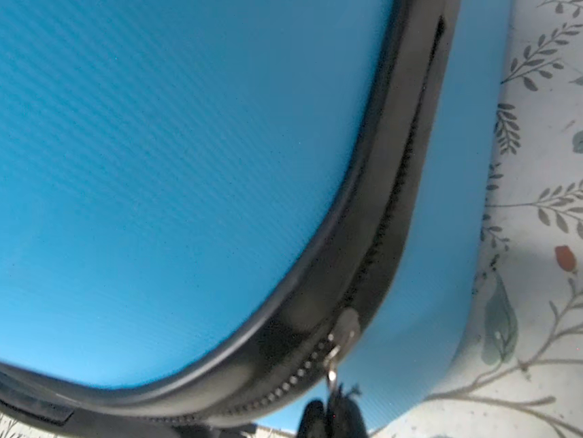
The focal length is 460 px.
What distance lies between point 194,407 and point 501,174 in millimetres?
151

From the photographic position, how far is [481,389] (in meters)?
0.161

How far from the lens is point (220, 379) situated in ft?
0.316

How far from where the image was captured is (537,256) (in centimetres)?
16.7

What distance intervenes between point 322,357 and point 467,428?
0.087 m

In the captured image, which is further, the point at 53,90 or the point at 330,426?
the point at 330,426

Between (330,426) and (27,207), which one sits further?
(330,426)

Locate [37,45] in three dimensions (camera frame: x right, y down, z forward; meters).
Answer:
(-0.028, -0.018, 0.053)

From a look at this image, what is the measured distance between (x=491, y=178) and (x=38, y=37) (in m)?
0.181

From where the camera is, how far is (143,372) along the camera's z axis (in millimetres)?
96

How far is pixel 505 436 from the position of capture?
0.151m

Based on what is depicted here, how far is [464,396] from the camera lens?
6.44 inches

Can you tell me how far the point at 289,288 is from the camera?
9.3 cm

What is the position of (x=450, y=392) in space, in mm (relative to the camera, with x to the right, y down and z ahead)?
(58, 57, 167)

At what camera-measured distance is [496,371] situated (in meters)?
0.160

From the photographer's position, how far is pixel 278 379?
0.100 m

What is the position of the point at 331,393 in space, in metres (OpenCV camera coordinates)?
(0.009, 0.033, 0.097)

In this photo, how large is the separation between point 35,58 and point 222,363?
0.061 m

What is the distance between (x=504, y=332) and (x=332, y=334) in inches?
3.68
